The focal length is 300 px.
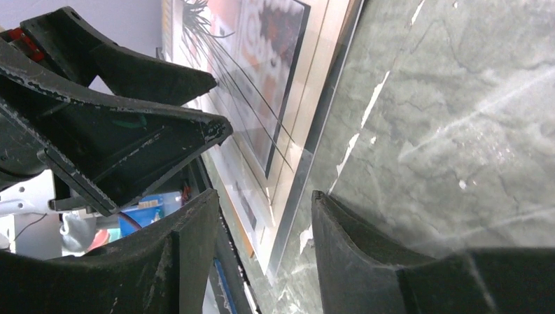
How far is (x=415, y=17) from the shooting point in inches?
3.71

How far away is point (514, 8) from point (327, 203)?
3.15 inches

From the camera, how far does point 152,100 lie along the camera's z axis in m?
0.258

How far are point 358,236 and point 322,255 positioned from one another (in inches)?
0.94

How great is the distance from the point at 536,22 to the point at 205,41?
27.1 centimetres

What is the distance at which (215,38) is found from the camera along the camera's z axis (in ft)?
0.871

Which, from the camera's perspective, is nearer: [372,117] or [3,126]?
[372,117]

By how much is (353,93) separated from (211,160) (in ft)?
0.778

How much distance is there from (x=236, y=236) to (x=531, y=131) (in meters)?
0.249

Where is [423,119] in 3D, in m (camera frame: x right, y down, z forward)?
(0.046, -0.012, 0.096)

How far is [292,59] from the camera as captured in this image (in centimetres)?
15.9

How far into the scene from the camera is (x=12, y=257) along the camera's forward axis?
36 mm

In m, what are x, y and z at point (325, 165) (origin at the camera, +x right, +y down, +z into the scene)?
(0.023, 0.004, 0.145)

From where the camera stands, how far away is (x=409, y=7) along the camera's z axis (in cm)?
9.6

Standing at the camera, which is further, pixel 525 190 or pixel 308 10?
pixel 308 10

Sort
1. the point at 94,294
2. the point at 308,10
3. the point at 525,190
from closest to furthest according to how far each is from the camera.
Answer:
the point at 94,294, the point at 525,190, the point at 308,10

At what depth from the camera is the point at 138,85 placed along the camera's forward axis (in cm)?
24.9

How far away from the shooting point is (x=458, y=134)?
8.6 cm

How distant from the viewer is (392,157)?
108mm

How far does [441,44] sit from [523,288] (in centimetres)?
7.7

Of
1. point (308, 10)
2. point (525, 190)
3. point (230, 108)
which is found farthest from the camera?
point (230, 108)

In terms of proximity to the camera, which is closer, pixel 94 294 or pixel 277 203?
pixel 94 294

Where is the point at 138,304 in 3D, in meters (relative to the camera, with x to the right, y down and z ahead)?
(-0.028, 0.030, 0.061)
